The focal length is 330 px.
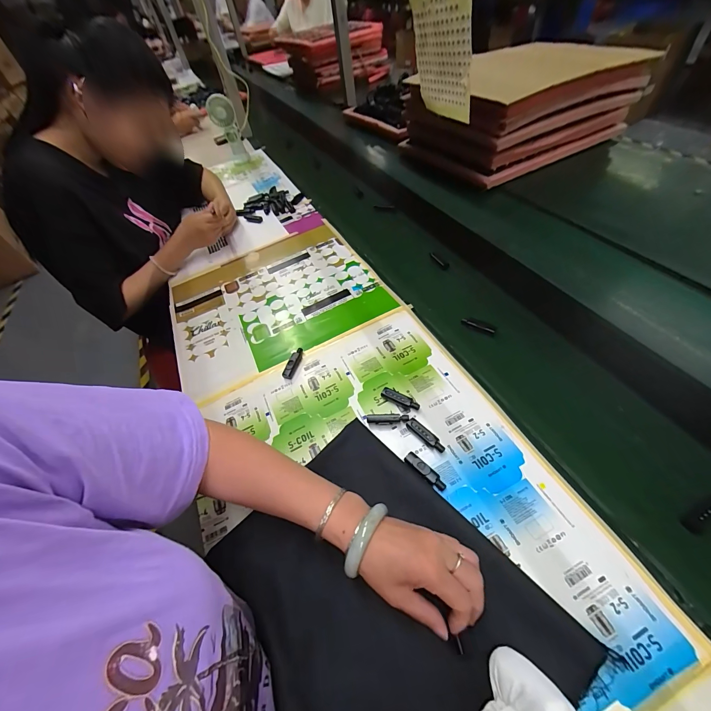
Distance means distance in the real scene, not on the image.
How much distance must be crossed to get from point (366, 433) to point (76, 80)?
2.444 feet

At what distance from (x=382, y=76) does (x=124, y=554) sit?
2.050 metres

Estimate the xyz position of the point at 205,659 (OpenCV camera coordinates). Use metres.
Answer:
(-0.095, 0.193, 0.206)

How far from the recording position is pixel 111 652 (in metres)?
0.171

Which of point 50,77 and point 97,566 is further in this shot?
point 50,77

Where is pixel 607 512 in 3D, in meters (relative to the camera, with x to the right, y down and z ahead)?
(0.272, 0.170, 0.352)

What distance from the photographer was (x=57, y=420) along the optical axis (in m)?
0.215

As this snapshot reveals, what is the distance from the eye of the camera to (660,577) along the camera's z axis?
30.6 centimetres

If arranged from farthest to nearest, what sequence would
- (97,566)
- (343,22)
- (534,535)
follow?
(343,22), (534,535), (97,566)

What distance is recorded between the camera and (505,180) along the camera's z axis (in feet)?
2.572

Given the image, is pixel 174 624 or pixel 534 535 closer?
pixel 174 624

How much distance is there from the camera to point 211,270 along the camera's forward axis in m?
0.747

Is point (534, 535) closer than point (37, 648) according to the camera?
No

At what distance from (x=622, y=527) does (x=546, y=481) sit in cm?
7.9

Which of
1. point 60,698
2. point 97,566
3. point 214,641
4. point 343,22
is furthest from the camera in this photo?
point 343,22

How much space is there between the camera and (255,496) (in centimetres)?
32.8

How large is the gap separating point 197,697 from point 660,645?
1.199 ft

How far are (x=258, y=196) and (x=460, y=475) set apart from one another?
85.7 cm

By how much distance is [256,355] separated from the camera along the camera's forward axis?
562 millimetres

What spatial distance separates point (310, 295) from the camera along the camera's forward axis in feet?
2.074

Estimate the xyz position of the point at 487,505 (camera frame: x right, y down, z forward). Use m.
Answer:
(0.148, 0.168, 0.364)

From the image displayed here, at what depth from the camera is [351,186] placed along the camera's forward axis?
0.915 m

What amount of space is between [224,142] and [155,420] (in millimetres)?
1261
